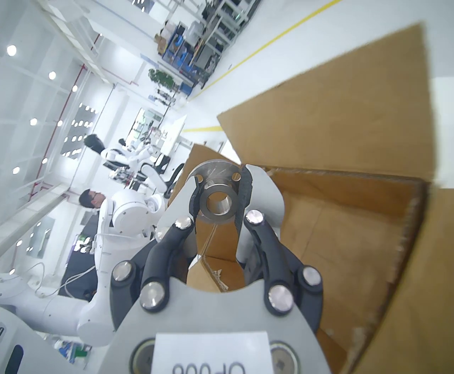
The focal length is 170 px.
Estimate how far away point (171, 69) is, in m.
5.250
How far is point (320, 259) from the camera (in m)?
0.310
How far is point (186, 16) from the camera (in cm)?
449.4
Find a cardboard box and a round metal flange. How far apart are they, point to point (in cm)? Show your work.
Cardboard box: at (342, 136), depth ≈ 16.3 cm
Round metal flange: at (218, 177), depth ≈ 13.0 cm
Offset in the image plane ≈ 13.0 cm
Depth offset = 16.3 − 13.0 = 3.3 cm
Distance = √(offset in the image plane² + depth offset²) = √(13.0² + 3.3²) = 13.4 cm
